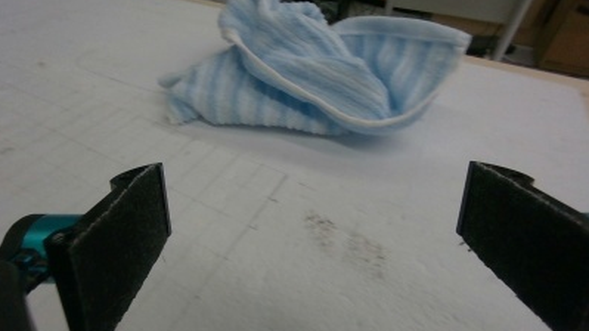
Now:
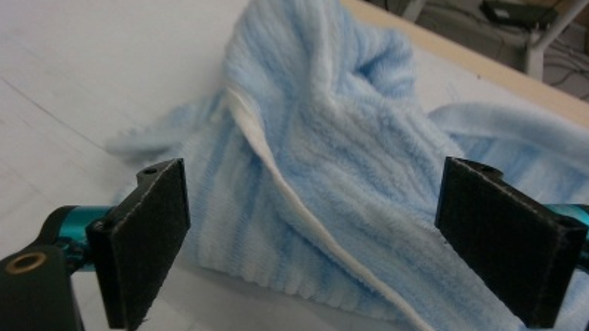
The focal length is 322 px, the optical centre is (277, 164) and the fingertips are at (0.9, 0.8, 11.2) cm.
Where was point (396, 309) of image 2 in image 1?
[321, 112]
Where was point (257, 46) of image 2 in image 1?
[234, 9]
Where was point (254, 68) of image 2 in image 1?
[234, 19]
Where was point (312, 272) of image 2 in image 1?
[276, 107]
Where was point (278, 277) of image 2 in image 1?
[258, 111]
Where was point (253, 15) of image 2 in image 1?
out of view
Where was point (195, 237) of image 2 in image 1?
[213, 97]
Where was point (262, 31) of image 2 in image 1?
[235, 3]
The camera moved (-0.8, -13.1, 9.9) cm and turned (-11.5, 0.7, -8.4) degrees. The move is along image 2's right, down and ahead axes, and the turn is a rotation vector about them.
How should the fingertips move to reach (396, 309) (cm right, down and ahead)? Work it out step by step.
In image 1: (321, 112)
Lens distortion: small
Corrected for the turn = (321, 112) rotated by (11.5, -0.7, 8.4) degrees = (332, 50)
Disparity in y = 50 - 309 = -259 px
Pixels from centre = 50 - 164 = -114 px
Depth = (focal length * move down - pixels from centre * move ahead) / disparity = (322 * (-13.1) - (-114) * 9.9) / (-259) = (-4218.2 - (-1128.6)) / (-259) = -3089.6 / (-259) = 11.9 cm
Right of the camera = (x - centre x) * depth / focal length = (396 - 277) * 11.9 / 322 = 4.4 cm
Down from the camera = (y - centre y) * depth / focal length = (309 - 164) * 11.9 / 322 = 5.4 cm
Offset = (right, down, depth) - fingertips = (4.4, 5.4, 11.9) - (0.9, 0.8, 11.2) = (3.5, 4.6, 0.7) cm
Between the fingers? no
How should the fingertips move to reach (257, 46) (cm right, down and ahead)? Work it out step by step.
In image 1: (234, 9)
Lens distortion: small
Corrected for the turn = (234, 9) rotated by (11.5, -0.7, 8.4) degrees = (255, -86)
Disparity in y = -86 - 46 = -132 px
Pixels from centre = -86 - 164 = -250 px
Depth = (focal length * move down - pixels from centre * move ahead) / disparity = (322 * (-13.1) - (-250) * 9.9) / (-132) = (-4218.2 - (-2475)) / (-132) = -1743.2 / (-132) = 13.2 cm
Right of the camera = (x - centre x) * depth / focal length = (257 - 277) * 13.2 / 322 = -0.8 cm
Down from the camera = (y - centre y) * depth / focal length = (46 - 164) * 13.2 / 322 = -4.8 cm
Offset = (right, down, depth) - fingertips = (-0.8, -4.8, 13.2) - (0.9, 0.8, 11.2) = (-1.7, -5.6, 2.0) cm
Between the fingers? no
